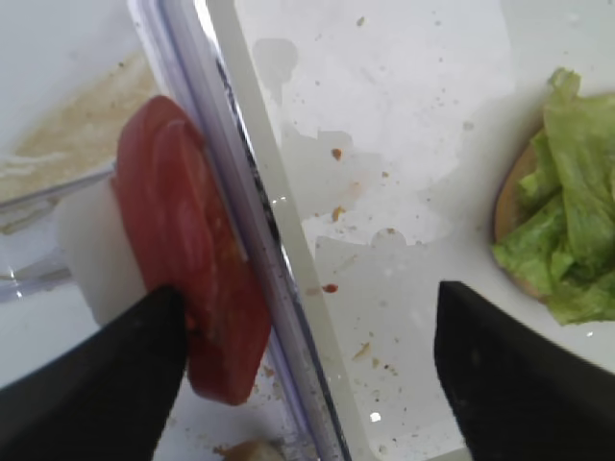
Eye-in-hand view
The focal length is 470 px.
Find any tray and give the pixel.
(404, 144)
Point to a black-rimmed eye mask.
not in view
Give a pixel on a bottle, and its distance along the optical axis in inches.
not found
